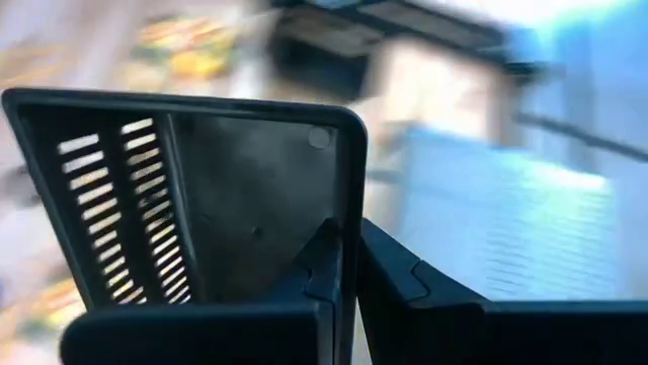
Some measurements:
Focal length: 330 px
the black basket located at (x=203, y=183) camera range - 15.9 centimetres.
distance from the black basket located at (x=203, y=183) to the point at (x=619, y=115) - 74.7 centimetres.
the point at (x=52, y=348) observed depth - 32.0 centimetres.
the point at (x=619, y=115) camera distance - 59.3 centimetres.
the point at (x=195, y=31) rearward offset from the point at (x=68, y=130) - 33.3 centimetres.
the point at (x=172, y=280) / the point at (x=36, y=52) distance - 40.6 centimetres.
